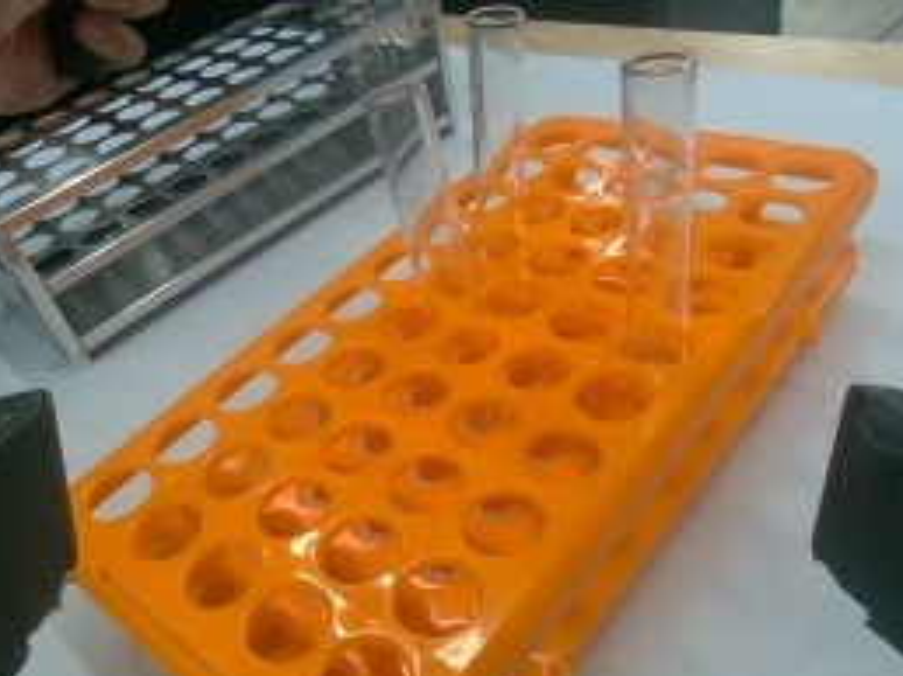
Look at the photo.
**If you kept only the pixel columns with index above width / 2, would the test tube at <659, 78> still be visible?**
yes

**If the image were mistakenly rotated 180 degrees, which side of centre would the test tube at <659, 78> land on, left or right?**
left

